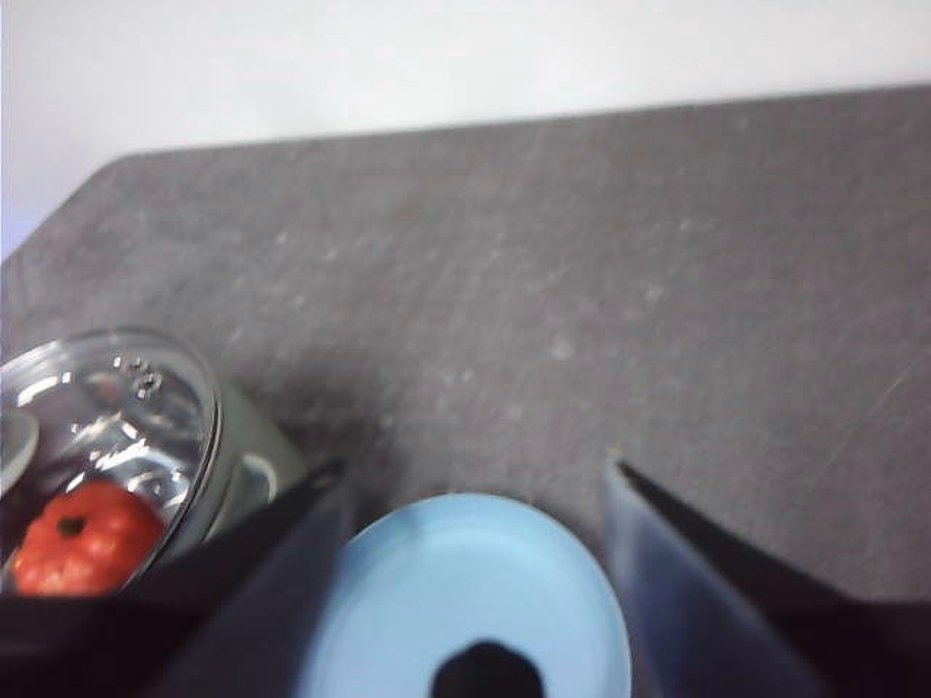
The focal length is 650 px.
For the fingers to point straight at the pumpkin at (88, 538), how much horizontal and vertical travel is needed?
[1] left: 218 mm / up: 161 mm
[2] right: 218 mm / down: 161 mm
[3] right: 218 mm / up: 161 mm
[4] left: 218 mm / down: 161 mm
4
Forward distance along the tool axis, fingertips to the pumpkin at (88, 538)?
[1] 402 mm
[2] 277 mm
[3] 191 mm
[4] 585 mm
3
